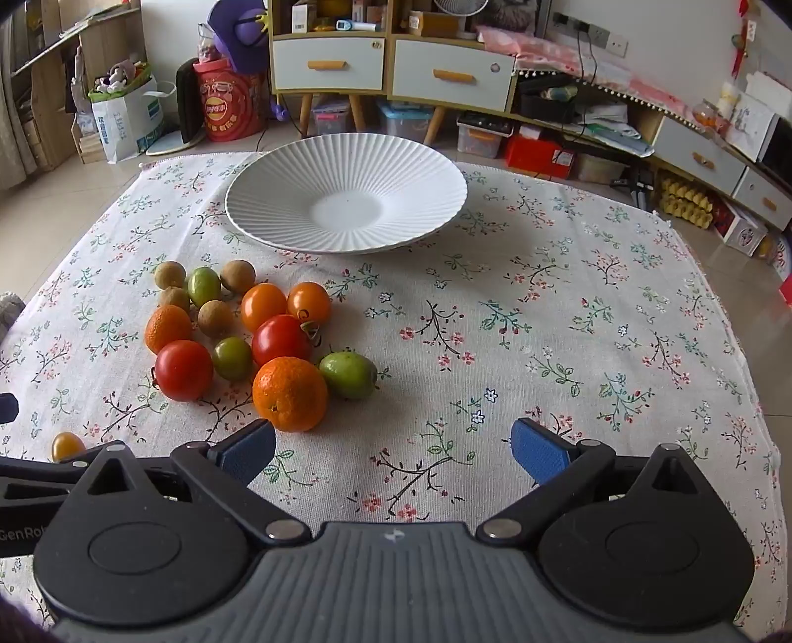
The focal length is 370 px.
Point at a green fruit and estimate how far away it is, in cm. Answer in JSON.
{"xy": [350, 376], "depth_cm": 20.1}
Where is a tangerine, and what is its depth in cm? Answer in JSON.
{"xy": [290, 389], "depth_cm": 17.8}
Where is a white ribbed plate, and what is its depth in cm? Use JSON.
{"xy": [334, 193], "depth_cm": 33.8}
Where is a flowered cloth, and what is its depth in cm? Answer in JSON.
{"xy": [562, 306], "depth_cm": 27.6}
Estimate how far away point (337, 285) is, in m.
0.269
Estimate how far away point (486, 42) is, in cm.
79.7
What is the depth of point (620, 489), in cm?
7.5
